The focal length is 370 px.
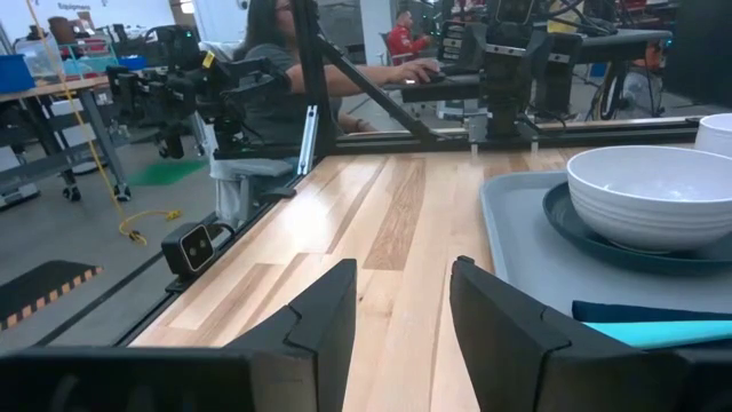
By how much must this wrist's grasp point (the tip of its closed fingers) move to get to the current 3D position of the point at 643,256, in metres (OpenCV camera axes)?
(0.228, 0.024, 0.209)

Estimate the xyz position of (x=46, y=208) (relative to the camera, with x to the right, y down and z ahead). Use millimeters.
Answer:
(-2853, 12, 3272)

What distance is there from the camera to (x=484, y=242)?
42.1cm

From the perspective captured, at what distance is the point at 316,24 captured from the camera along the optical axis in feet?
2.260

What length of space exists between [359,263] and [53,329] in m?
2.092

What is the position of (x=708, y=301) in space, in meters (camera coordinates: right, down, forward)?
(0.277, 0.076, 0.299)

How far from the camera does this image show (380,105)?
31.19 inches

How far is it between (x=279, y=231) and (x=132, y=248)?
2402 millimetres

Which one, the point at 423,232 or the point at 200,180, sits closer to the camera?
the point at 423,232

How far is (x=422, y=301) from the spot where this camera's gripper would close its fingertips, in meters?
0.248

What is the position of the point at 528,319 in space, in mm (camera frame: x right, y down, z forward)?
(30, 21, 68)

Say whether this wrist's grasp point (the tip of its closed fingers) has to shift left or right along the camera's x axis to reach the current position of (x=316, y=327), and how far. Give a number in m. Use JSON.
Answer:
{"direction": "left", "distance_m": 0.019}

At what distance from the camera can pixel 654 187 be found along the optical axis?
404mm

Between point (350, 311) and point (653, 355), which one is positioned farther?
point (350, 311)

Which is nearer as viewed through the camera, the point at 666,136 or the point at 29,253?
the point at 666,136

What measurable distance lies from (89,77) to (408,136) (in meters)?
3.611

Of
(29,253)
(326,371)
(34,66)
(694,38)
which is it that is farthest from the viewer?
(694,38)

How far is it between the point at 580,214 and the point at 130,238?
288.0cm

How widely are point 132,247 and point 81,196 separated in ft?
5.170

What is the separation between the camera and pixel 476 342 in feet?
0.279

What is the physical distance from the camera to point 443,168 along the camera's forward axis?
64.5cm

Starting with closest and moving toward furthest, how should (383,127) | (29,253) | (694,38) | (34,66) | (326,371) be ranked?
(326,371) → (383,127) → (29,253) → (34,66) → (694,38)

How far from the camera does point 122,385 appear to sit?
0.118 feet

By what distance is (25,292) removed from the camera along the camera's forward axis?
207.5cm

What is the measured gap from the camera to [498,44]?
0.516 metres

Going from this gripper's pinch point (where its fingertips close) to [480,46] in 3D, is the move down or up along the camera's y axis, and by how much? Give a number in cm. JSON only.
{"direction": "up", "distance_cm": 23.2}

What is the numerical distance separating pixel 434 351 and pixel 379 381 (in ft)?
0.162
